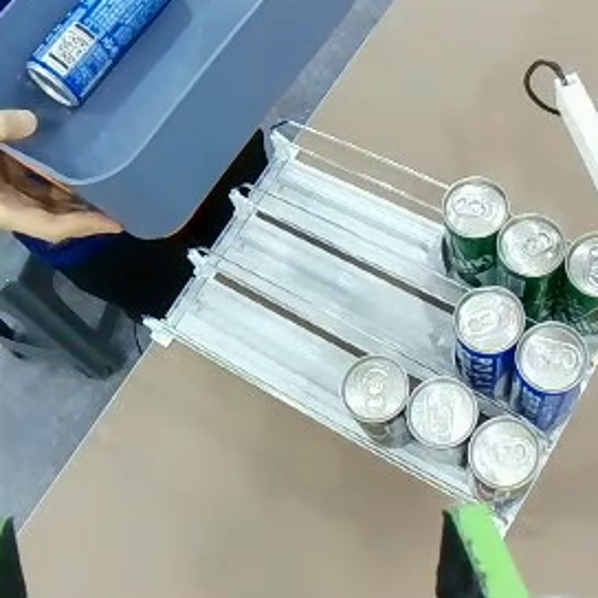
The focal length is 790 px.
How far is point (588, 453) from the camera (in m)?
0.614
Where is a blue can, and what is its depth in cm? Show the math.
Pixel: (113, 14)
Edges: (79, 2), (129, 46)
Apparent size = sqrt((129 - 79)**2 + (46 - 2)**2) = 67 px
True size ~ 5.0 cm
Distance = focal length * true size / apparent size = 790 * 5.0 / 67 = 59.0 cm
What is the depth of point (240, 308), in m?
0.758
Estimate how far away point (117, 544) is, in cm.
70.8
